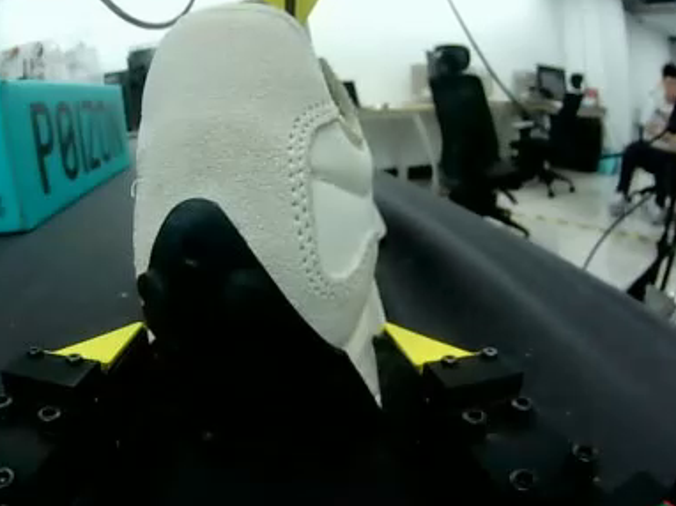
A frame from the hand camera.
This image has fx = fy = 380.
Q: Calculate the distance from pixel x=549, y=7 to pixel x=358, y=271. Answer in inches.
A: 205.1 in.
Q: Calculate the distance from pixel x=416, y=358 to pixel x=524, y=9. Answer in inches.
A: 189.3 in.
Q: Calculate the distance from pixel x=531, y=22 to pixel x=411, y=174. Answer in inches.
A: 98.6 in.
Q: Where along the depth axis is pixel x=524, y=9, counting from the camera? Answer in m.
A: 3.316 m.
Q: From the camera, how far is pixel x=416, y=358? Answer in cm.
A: 8.4 cm.
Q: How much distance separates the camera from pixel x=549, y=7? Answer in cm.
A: 340.4 cm.
